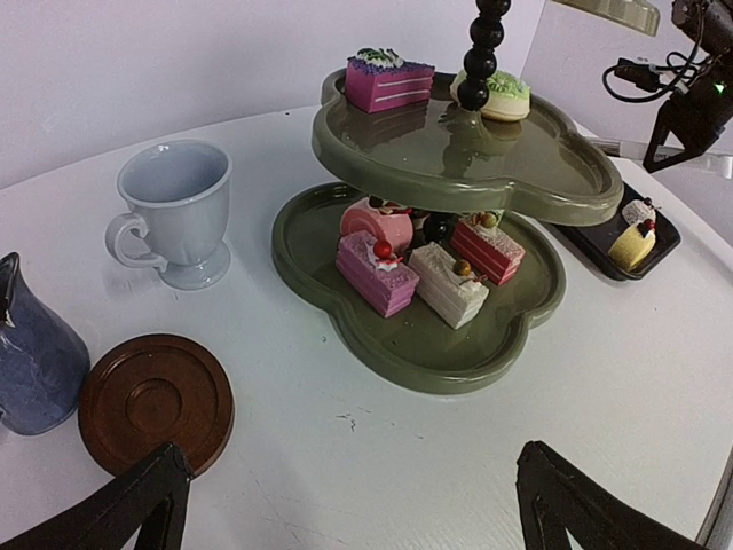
Input: The top tier is not as close as the pale mug to which side edge of the photo, left or right?
Output: left
Input: Camera's-eye view: which sideways move, right or left, would carry the gripper clear of the top tier?
Output: left
Input: In photo terms, if a rope tied to the brown saucer @ column 158, row 389 is pulled rightwards, does the brown saucer @ column 158, row 389 move toward the centre or away from the centre?
Output: toward the centre
